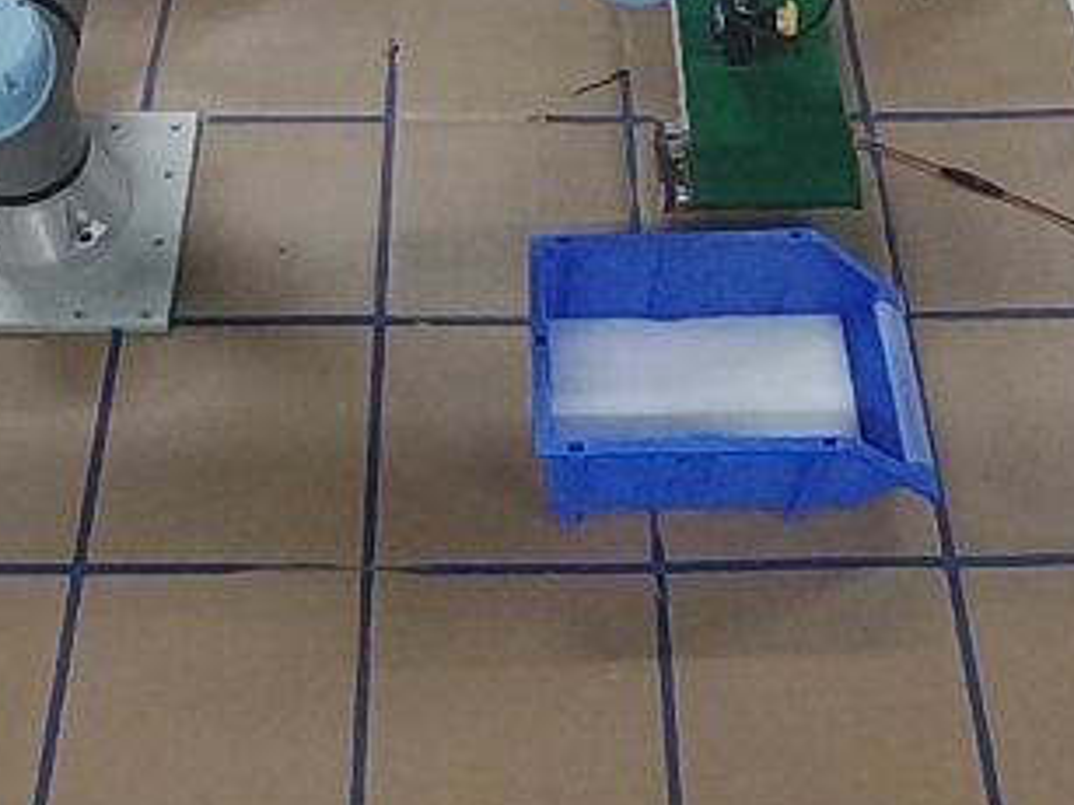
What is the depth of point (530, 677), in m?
1.016
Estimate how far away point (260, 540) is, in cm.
107.7
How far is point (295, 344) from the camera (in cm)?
116.8
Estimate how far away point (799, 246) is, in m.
1.065
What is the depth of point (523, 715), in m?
1.001
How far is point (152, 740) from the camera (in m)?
0.995
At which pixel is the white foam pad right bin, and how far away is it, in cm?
(634, 376), 111.6 cm
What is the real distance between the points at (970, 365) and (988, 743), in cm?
33.7
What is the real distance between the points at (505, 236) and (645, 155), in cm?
15.9
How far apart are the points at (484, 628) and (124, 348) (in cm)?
42.2
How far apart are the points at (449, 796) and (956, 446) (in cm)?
51.9
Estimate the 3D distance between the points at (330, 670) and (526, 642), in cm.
15.6
